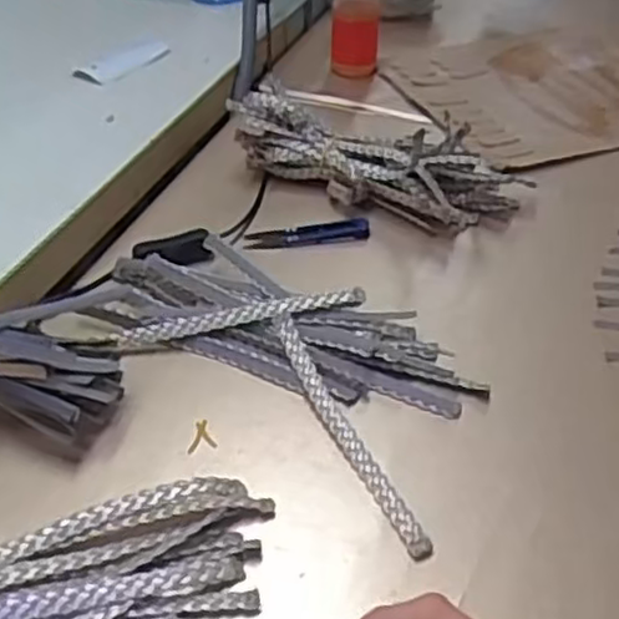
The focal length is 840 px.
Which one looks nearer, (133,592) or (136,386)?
(133,592)

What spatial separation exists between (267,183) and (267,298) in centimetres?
17.9

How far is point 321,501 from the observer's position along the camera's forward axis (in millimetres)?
484

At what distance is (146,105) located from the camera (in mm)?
860

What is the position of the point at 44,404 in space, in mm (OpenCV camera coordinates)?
(-158, 56, 508)

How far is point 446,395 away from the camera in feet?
1.78

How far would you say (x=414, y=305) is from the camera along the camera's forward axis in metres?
0.59

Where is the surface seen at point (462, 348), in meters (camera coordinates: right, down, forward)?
(0.104, 0.026, 0.566)

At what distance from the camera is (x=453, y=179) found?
0.70 m

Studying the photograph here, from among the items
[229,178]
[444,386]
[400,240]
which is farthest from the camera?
[229,178]

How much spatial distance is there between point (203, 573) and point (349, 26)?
0.62 meters

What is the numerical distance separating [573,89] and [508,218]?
0.925ft

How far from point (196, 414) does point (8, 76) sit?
47.8 centimetres

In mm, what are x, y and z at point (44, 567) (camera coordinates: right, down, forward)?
(-138, 135, 447)

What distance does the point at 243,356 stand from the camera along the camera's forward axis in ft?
1.87

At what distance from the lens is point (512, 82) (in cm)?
89.5

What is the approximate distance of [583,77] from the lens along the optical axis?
2.991ft

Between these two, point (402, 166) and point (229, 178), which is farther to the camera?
point (229, 178)

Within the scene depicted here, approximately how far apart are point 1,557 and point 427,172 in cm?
42.6

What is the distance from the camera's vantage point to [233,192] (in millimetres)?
769

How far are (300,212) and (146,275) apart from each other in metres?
0.15

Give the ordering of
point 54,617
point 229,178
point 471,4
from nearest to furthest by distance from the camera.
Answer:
point 54,617 < point 229,178 < point 471,4
